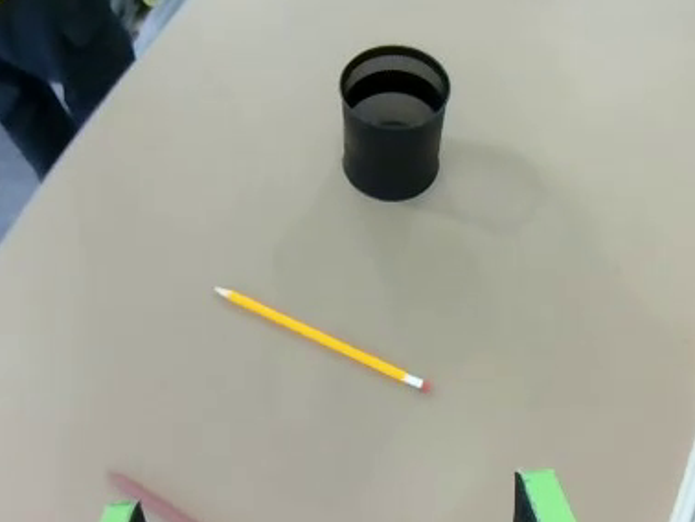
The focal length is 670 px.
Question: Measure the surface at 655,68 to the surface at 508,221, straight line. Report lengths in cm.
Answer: Best guess: 26.2cm.

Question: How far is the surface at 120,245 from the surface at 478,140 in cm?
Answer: That's roughly 32.7cm.

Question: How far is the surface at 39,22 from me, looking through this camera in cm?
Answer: Close to 97.6cm.

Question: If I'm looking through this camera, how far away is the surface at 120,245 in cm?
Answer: It's about 54.8cm away.

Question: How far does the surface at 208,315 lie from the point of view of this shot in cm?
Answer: The surface at 208,315 sits about 51.7cm away.

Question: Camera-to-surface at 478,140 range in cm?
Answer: It's about 58.5cm away.

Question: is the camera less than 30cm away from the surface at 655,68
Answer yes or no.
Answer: No

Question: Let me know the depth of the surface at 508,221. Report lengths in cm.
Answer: Close to 54.7cm.

